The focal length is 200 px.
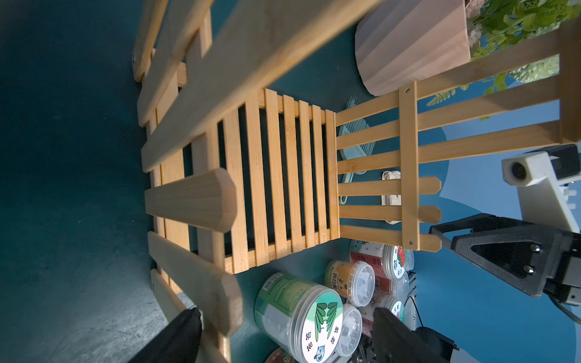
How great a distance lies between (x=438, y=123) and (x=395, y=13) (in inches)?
9.38

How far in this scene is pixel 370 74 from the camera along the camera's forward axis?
42.2 cm

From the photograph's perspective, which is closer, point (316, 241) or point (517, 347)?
point (316, 241)

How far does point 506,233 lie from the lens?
0.225 metres

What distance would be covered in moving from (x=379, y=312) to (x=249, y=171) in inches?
8.02

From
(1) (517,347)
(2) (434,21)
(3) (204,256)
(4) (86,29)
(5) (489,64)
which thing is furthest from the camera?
(1) (517,347)

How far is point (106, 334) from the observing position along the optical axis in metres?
0.172

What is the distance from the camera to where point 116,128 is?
17.6 centimetres

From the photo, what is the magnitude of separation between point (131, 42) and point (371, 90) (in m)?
0.436

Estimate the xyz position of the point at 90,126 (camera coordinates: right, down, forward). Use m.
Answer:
(-0.160, -0.054, 0.165)

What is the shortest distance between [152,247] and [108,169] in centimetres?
7.2

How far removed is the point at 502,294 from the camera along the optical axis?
1.781ft

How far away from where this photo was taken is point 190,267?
102mm

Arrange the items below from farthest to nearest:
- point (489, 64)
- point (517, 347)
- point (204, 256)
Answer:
point (517, 347) > point (489, 64) > point (204, 256)

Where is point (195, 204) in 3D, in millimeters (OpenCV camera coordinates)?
(-41, 3, 93)

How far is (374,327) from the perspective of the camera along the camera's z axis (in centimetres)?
9.6

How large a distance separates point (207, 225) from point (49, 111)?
172 mm

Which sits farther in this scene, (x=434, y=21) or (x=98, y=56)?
(x=434, y=21)

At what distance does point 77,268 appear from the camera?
0.526ft

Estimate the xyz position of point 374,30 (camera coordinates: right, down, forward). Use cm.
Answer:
(16.5, -29.3, 38.2)

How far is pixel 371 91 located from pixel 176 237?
1.552ft

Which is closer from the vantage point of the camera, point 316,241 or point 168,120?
point 168,120

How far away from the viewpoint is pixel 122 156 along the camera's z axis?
0.179 meters
